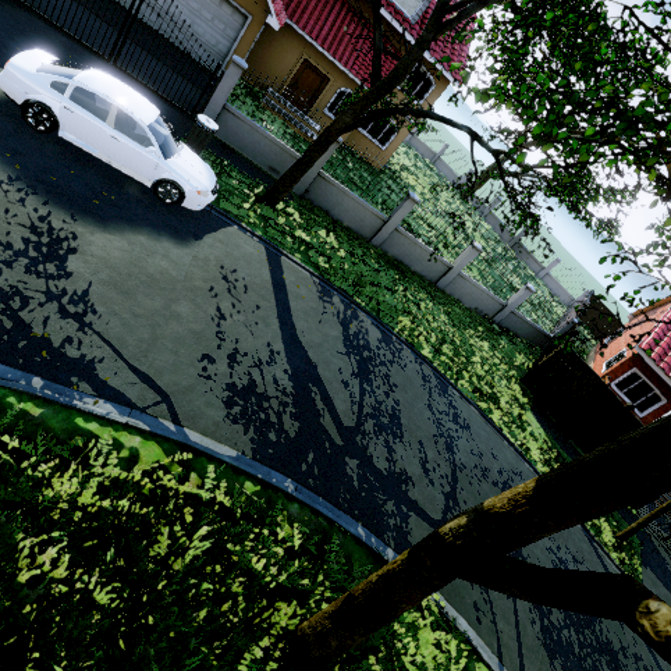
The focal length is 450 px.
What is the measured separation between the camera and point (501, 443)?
13643mm

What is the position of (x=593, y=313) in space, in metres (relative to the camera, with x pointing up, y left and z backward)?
(1.83, -21.71, -35.59)

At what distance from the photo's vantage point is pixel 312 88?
21216mm

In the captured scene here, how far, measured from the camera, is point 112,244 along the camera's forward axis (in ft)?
29.2

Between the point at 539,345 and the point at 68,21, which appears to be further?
the point at 539,345

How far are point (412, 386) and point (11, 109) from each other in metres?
11.3

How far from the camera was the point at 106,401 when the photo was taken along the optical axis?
685cm

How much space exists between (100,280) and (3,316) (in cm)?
172

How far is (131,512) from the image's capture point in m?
5.92

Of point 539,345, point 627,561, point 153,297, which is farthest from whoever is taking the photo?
point 539,345

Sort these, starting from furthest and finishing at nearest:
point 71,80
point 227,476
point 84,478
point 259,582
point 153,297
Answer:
point 71,80, point 153,297, point 227,476, point 259,582, point 84,478

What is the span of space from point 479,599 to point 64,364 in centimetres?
845

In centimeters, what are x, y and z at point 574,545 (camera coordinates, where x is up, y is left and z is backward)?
(-585, -673, -1235)

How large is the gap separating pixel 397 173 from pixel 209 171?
20014 mm

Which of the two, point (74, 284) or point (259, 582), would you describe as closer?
point (259, 582)

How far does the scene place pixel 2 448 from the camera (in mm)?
5712

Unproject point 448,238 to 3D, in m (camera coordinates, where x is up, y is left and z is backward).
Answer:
(5.75, -6.77, -25.54)

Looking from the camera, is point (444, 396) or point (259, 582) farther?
point (444, 396)

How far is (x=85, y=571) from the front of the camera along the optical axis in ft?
17.8

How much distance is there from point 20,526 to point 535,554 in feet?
34.6

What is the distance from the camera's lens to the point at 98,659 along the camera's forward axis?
4926 millimetres

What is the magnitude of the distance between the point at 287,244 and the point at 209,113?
5.20m

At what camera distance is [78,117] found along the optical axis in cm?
954
